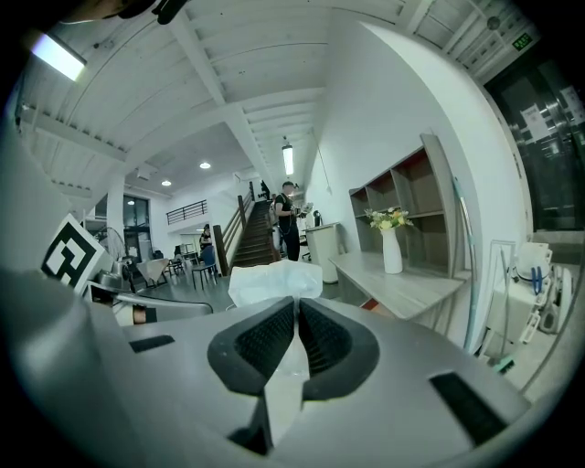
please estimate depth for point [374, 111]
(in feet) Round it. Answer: In this image, the depth of point [374, 111] is roughly 2ft.
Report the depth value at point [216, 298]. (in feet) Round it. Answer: The distance between the lens and point [216, 298] is 6ft.
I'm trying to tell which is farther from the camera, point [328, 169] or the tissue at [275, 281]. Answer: Measured from the camera, the farther of point [328, 169] and the tissue at [275, 281] is point [328, 169].
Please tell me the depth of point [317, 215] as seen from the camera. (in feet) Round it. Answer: Judging by eye, point [317, 215] is 11ft from the camera.
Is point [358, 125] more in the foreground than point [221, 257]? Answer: yes
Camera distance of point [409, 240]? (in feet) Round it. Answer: From the viewpoint of this photo, point [409, 240] is 2ft away.
